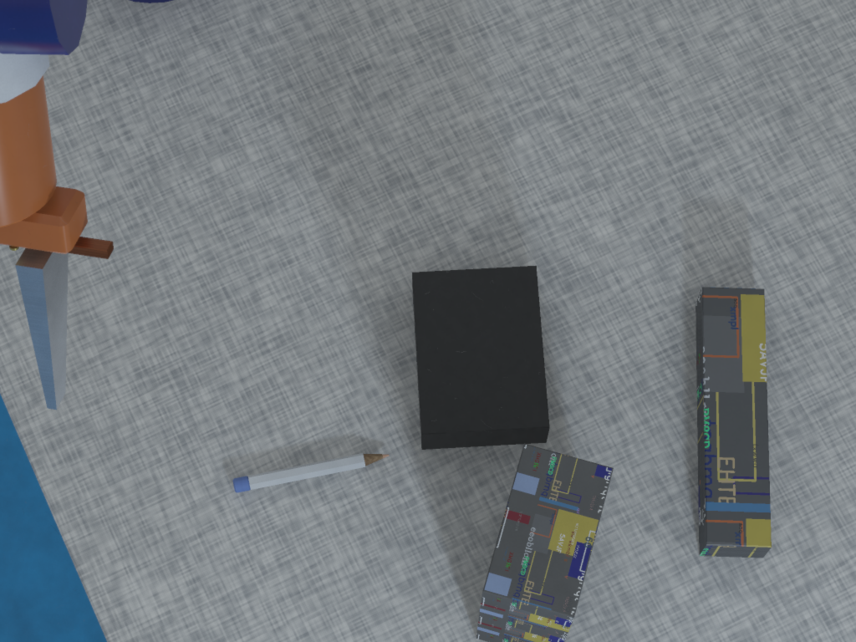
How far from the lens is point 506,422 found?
53.31 inches

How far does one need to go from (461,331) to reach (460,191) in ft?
0.447

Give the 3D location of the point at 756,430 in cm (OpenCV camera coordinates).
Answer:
(23.8, 8.0, 135.7)

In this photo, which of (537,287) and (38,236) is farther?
(537,287)

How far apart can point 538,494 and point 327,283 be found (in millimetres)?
310

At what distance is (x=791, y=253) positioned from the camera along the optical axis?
1442mm

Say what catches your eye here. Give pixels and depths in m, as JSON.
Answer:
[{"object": "pencil", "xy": [305, 471], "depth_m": 1.375}]

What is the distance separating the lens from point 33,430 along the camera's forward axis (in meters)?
1.396

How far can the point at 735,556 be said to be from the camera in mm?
1360

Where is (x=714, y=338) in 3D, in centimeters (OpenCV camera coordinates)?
(21.1, 1.3, 138.0)

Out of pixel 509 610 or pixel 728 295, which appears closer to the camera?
pixel 509 610

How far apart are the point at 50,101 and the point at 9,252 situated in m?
0.131

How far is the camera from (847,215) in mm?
1453

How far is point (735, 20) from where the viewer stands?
4.951 feet

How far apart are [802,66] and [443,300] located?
0.361m

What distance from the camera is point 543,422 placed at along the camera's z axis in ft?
4.443

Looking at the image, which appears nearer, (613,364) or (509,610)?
(509,610)

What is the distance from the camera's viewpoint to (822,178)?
146.3 cm
